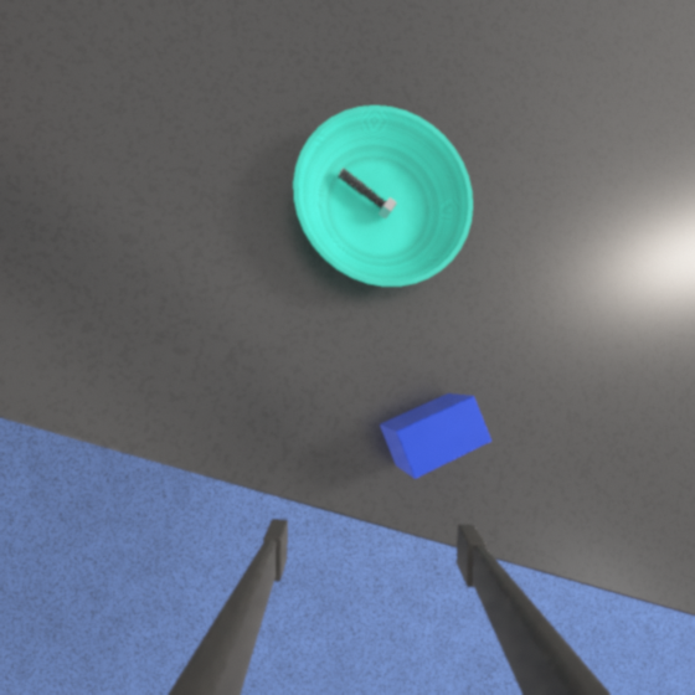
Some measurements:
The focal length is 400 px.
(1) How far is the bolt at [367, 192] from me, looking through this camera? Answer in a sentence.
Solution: The depth is 26.0 centimetres.
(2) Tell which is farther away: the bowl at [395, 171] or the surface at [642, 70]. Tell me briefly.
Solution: The surface at [642, 70], by depth.
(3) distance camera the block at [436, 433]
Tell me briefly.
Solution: Somewhere near 23.3 centimetres.
